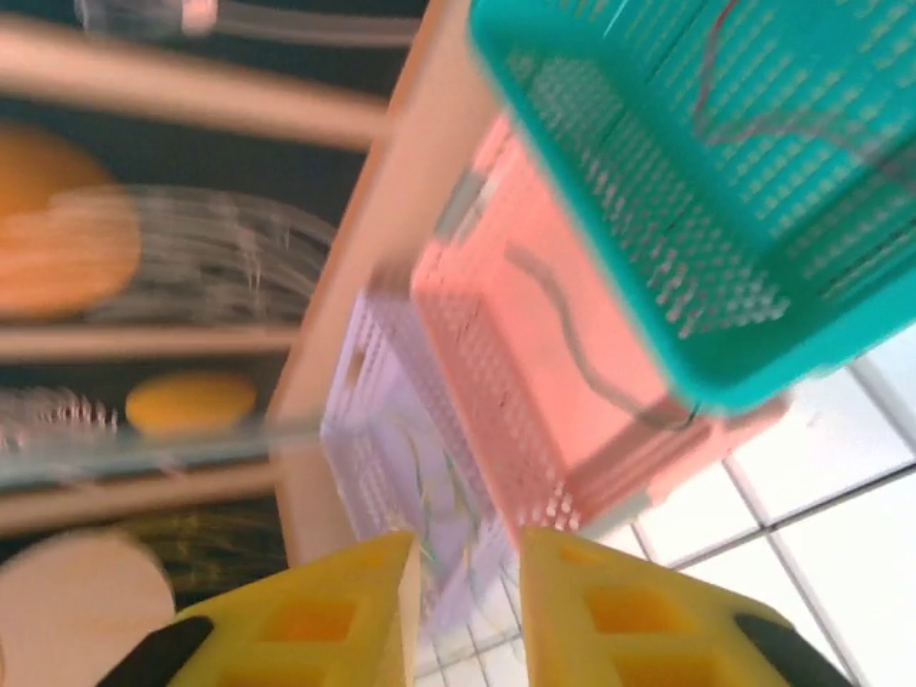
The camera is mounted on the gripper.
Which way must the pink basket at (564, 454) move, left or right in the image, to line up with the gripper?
Left
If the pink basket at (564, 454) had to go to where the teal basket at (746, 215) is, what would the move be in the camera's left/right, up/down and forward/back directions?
8.5 centimeters to the right, 17.4 centimeters up, 14.6 centimeters back
